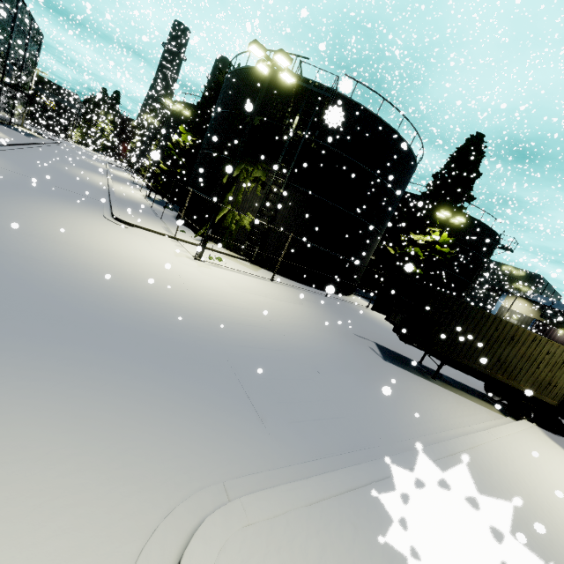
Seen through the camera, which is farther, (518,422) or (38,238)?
(518,422)

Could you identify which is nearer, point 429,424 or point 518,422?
point 429,424

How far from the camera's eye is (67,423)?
388 cm

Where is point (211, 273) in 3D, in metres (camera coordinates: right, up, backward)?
(-3.36, 0.40, -13.52)

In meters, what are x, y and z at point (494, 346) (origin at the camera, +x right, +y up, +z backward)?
(8.92, -2.71, -11.82)

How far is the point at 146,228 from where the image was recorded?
52.3ft

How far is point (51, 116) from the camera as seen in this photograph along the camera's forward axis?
67.6m

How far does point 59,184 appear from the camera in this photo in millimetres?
18297

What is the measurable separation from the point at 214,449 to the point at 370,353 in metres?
9.48

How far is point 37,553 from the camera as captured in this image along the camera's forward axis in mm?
2605

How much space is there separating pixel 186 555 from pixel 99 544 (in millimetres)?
897

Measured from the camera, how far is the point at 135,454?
12.7ft

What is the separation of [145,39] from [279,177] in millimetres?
9895

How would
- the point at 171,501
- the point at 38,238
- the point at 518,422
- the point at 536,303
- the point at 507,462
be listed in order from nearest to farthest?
the point at 171,501 < the point at 507,462 < the point at 38,238 < the point at 518,422 < the point at 536,303

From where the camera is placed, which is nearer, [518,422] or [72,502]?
[72,502]

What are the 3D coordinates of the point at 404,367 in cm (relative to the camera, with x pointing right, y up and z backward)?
(553, -385, -1277)

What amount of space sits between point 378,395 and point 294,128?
16612 mm

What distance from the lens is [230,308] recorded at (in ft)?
34.3

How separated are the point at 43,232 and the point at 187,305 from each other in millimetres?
5830

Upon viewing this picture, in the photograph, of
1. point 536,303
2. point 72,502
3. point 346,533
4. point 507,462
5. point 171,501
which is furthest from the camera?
point 536,303

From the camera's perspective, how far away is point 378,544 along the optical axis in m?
3.83

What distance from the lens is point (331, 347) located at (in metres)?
11.2

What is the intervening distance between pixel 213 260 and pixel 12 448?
12.8 m
